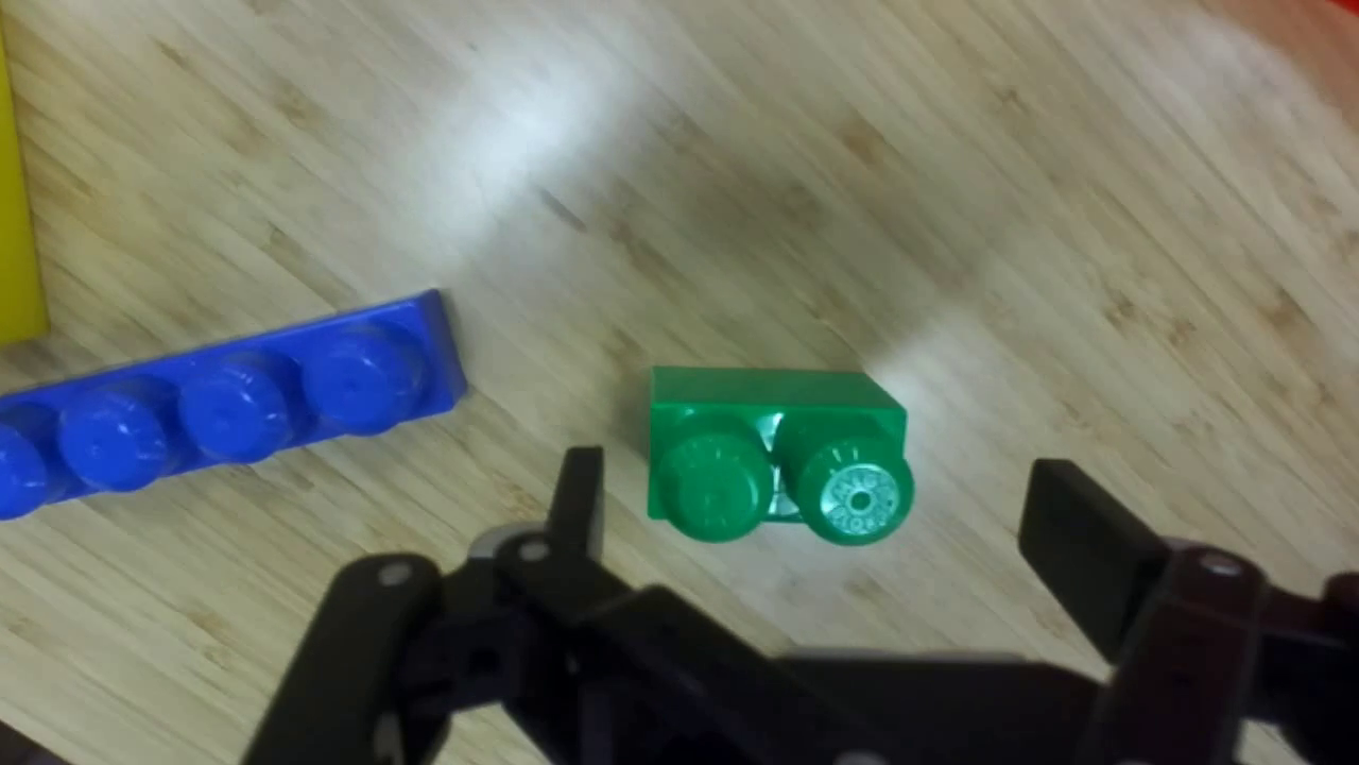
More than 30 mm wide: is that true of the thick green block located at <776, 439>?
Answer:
Yes.
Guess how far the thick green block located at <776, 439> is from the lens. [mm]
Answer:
184 mm.
